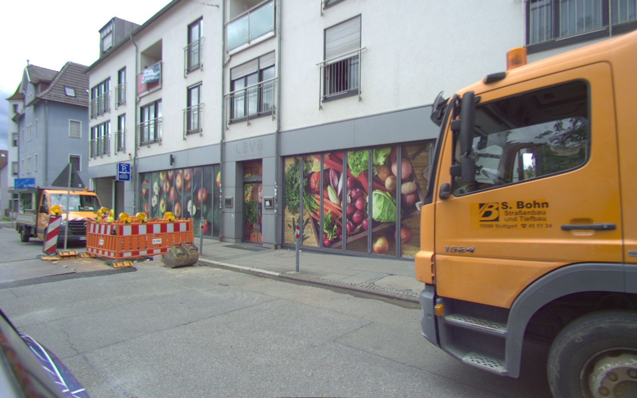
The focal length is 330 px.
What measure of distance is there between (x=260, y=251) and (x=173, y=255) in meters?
2.69

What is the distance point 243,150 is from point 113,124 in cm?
1370

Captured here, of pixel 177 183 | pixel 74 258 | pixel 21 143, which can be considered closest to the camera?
pixel 74 258

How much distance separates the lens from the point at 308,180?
10417mm

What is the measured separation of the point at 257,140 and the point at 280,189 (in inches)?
79.8

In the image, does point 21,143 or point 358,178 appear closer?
point 358,178

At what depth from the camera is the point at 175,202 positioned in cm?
1591

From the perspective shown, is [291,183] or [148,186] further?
[148,186]

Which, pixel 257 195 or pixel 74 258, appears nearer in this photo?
pixel 74 258

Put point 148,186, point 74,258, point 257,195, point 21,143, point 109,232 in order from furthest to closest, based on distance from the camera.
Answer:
point 21,143
point 148,186
point 257,195
point 74,258
point 109,232

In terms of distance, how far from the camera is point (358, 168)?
30.4 feet

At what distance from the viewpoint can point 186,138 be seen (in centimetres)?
1512

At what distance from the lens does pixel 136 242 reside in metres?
11.1

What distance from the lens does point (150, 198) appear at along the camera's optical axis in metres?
17.8

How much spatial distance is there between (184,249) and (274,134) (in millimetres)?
4649

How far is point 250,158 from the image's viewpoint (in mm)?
12044

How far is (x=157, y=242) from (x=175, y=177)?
357 cm

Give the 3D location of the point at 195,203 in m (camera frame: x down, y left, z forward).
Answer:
(0.22, 5.32, 14.86)

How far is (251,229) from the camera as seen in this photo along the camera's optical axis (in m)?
12.8

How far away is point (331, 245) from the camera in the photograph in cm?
985

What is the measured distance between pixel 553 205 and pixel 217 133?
1291 cm

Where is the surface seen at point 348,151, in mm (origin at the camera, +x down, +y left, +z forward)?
(-1288, -1012, 9467)

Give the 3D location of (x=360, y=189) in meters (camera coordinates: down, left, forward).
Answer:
(-0.23, -1.30, 9.17)
